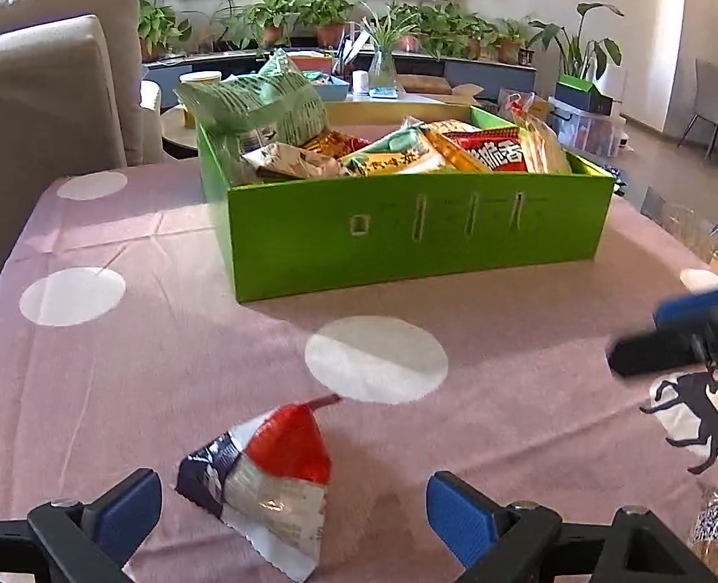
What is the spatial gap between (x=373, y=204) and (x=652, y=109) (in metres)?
4.64

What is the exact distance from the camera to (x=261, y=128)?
1.137 feet

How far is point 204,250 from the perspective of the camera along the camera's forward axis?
333 mm

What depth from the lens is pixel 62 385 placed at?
0.701ft

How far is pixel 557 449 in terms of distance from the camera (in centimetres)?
20.7

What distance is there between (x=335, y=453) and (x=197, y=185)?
1.059 ft

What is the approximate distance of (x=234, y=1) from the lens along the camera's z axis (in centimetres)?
224.5

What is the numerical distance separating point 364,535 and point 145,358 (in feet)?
0.47

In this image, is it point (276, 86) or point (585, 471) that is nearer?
point (585, 471)

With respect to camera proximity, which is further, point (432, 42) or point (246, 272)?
point (432, 42)

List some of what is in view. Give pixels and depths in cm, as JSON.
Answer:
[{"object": "green bag", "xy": [265, 103], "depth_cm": 35.5}, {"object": "pink tablecloth", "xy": [130, 381], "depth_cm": 22.1}, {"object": "green box", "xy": [416, 227], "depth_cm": 29.8}, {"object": "small packet", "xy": [268, 482], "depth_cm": 14.9}]

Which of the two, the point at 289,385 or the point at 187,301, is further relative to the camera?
the point at 187,301

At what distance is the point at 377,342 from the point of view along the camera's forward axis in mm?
262

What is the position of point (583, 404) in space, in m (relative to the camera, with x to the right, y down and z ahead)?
(0.116, 0.053, 0.233)

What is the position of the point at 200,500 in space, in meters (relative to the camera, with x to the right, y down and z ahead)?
(-0.057, 0.075, 0.164)

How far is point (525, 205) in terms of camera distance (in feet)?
1.04

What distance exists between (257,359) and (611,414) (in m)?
0.18

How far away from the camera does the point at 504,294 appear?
0.31m
